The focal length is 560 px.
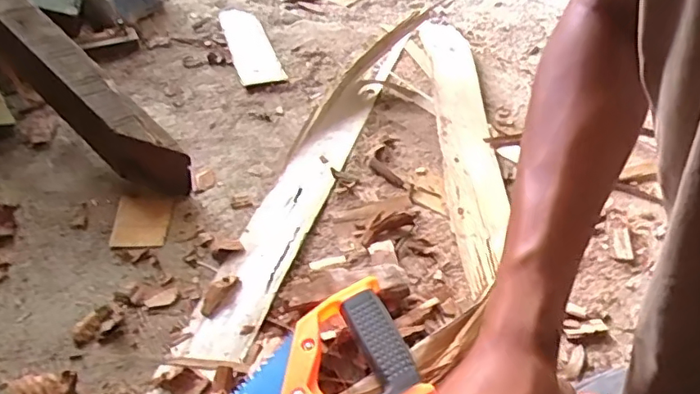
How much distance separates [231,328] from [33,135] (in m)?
0.372

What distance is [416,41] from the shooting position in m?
0.880

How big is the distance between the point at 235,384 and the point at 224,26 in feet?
1.900

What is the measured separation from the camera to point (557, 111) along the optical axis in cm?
36.7

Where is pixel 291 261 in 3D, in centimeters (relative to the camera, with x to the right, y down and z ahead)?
(-5.9, 6.5, 56.0)

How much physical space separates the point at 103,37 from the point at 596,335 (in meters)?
0.730

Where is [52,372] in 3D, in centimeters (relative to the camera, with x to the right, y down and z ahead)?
(-24.6, 14.5, 46.7)

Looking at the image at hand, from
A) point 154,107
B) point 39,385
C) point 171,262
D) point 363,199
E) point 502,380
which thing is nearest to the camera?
point 502,380

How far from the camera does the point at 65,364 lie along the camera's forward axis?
1.577ft

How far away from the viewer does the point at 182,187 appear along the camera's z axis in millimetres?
610

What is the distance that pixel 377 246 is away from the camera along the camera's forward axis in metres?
0.574

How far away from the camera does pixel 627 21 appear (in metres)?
0.338

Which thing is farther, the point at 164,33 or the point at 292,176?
the point at 164,33

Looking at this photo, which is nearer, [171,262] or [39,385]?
[39,385]

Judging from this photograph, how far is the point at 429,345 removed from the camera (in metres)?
0.480

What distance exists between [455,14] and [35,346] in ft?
2.835

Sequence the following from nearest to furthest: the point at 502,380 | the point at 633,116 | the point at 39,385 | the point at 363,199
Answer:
1. the point at 502,380
2. the point at 633,116
3. the point at 39,385
4. the point at 363,199

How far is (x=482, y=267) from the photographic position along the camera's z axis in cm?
56.8

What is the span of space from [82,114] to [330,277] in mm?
328

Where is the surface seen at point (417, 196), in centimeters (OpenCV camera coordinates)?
(7.7, -0.1, 63.4)

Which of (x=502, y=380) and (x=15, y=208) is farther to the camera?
(x=15, y=208)

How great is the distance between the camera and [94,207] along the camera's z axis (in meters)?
0.605

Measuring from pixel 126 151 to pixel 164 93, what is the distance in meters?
0.185
